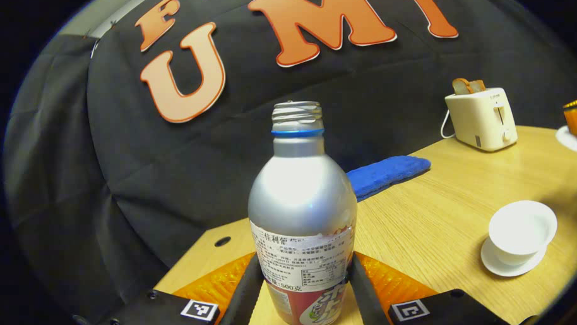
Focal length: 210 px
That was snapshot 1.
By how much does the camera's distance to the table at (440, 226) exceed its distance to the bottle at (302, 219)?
around 12.4 centimetres
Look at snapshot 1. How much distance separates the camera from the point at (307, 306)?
around 8.9 centimetres
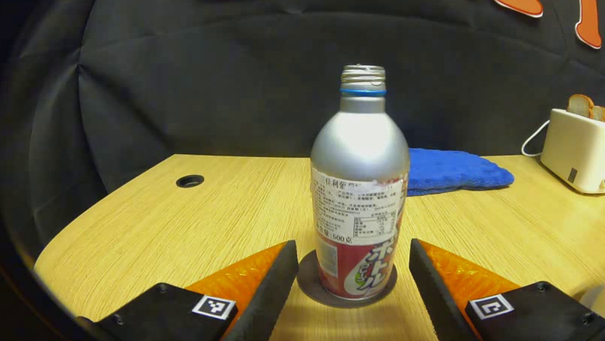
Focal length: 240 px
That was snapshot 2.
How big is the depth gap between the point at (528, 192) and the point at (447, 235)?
around 3.4 centimetres
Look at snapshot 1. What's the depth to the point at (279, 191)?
around 8.2 centimetres
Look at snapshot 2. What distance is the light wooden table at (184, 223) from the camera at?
around 26.6 centimetres
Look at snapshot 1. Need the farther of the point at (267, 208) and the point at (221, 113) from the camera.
the point at (221, 113)
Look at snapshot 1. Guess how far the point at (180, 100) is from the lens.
around 45.6 centimetres
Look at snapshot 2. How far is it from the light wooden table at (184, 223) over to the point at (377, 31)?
around 41.3 centimetres
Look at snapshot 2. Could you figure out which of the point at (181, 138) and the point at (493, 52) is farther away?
the point at (181, 138)
